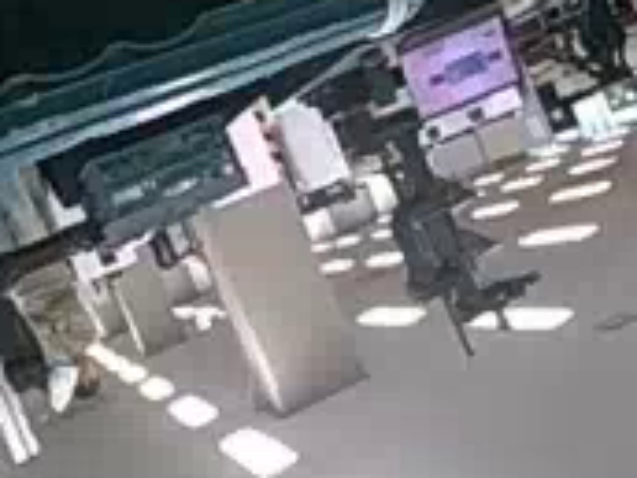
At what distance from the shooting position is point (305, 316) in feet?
22.278

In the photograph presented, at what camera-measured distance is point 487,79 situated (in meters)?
2.176

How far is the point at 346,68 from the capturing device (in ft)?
6.790

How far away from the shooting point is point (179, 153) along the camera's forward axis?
8.097ft

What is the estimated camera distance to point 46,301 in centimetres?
276.2

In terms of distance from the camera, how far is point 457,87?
85.43 inches

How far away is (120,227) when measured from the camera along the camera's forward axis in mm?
2414

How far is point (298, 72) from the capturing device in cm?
219.6

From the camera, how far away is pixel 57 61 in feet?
7.425
